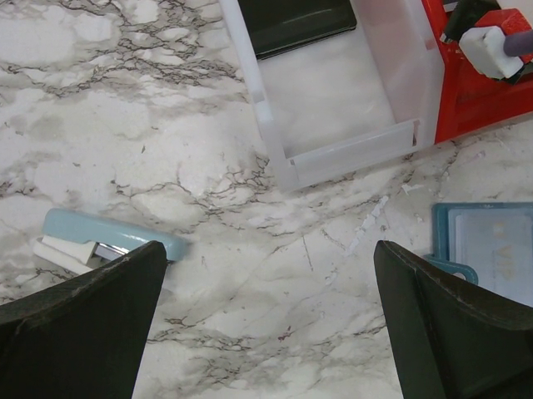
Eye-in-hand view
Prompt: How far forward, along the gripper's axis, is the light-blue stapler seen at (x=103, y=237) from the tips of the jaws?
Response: 69mm

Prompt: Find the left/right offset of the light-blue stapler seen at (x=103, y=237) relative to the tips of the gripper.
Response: 127mm to the left

